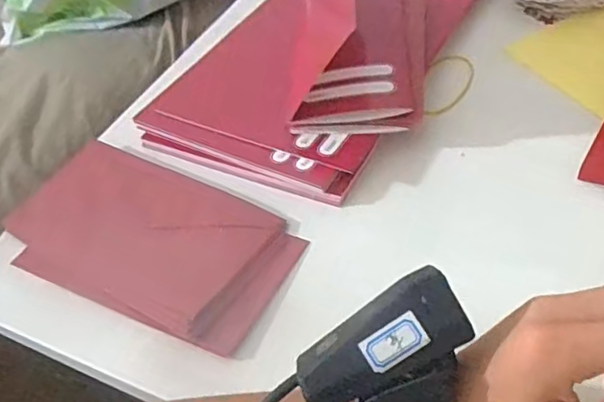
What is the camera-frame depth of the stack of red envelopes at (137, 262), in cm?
38.2
